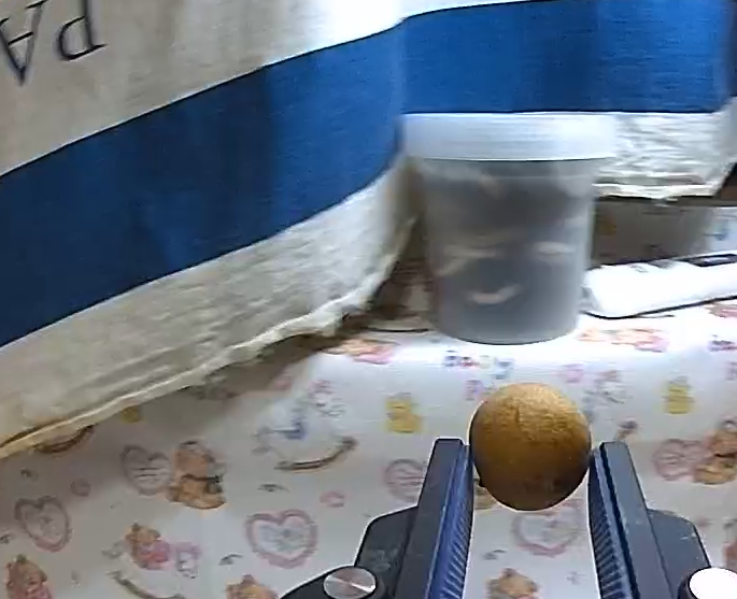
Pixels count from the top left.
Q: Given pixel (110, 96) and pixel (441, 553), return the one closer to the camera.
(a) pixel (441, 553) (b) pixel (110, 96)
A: (a) pixel (441, 553)
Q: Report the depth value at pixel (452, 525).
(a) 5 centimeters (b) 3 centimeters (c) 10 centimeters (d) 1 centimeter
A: (c) 10 centimeters
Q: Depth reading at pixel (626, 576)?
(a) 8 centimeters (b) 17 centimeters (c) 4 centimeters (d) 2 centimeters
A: (a) 8 centimeters
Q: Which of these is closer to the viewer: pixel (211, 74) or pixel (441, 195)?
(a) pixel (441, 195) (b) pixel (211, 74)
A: (b) pixel (211, 74)
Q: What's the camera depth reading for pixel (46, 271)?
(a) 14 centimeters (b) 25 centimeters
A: (b) 25 centimeters
